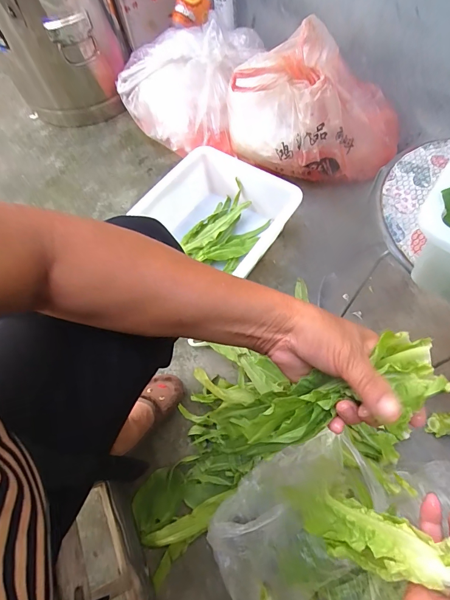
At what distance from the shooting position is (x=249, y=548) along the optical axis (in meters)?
0.449

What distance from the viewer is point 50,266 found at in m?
0.263

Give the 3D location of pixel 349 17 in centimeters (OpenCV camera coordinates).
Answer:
(30.0, -67.1, 80.4)

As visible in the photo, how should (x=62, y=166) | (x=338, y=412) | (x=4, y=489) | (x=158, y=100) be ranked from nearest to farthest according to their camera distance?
(x=4, y=489) < (x=338, y=412) < (x=158, y=100) < (x=62, y=166)

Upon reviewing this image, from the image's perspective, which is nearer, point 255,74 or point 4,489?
point 4,489

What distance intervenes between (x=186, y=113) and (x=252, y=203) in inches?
9.62

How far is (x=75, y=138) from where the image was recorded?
0.975 meters

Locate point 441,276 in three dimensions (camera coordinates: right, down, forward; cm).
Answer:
(23.7, -2.6, 36.2)

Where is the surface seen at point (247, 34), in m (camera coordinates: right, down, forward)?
(0.057, -0.638, 0.832)

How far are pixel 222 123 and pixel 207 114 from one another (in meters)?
0.041

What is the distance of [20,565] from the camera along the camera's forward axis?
0.226 meters

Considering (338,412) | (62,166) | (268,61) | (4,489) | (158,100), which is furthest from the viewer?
(62,166)

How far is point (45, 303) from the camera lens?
0.289m

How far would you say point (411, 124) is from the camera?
79.0cm

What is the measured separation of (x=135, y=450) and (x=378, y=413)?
20.75 inches

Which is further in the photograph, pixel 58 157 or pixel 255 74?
pixel 58 157

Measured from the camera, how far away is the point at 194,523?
539mm

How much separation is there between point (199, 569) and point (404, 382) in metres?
0.514

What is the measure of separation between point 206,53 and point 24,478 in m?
0.824

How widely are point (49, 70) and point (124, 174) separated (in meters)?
0.359

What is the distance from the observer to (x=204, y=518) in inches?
21.14

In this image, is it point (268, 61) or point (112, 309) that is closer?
point (112, 309)

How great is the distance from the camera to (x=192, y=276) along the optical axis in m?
0.285
